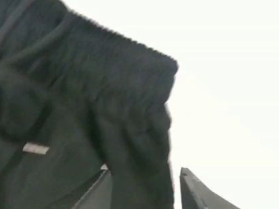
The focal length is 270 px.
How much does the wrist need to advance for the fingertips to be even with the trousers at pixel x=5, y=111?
53 millimeters
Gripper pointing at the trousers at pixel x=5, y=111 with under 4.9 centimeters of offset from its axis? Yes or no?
No
